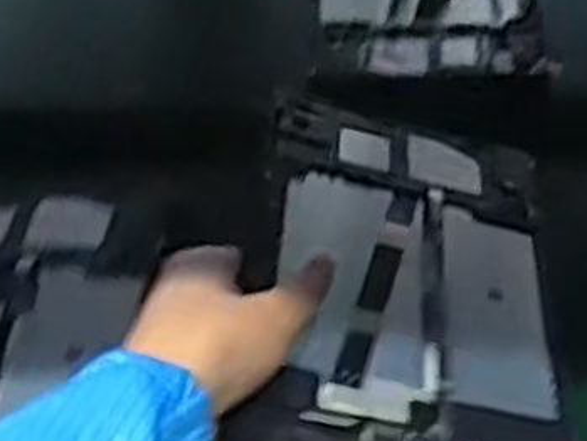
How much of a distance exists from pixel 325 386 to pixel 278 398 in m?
0.023

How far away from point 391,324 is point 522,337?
0.214ft

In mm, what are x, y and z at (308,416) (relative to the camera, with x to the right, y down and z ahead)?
(6, 80, 485)

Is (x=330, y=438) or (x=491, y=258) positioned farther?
(x=491, y=258)

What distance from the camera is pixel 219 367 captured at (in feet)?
1.479

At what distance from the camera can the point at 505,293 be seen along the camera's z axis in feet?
1.879

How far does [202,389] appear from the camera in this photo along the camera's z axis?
1.436 feet

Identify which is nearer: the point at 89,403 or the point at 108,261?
the point at 89,403

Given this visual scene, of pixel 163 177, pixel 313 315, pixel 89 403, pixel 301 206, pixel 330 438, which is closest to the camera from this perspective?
pixel 89 403

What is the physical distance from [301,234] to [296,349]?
0.073 m

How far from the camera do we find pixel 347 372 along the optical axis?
20.17 inches

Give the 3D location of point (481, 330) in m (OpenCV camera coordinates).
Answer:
(0.088, 0.051, 0.547)

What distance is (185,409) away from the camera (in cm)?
42.7

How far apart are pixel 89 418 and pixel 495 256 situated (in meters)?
0.255

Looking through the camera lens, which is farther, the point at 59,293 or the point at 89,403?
the point at 59,293

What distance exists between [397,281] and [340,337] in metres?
0.051

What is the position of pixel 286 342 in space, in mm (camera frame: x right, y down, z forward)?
(-3, 51, 494)

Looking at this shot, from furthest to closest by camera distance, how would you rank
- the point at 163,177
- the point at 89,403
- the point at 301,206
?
the point at 163,177 > the point at 301,206 > the point at 89,403

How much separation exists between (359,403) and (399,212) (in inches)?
5.19

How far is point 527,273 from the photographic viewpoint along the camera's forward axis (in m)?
0.590

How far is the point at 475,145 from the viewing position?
26.10 inches

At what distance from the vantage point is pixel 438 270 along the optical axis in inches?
22.60

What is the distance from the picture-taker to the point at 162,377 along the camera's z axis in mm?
424
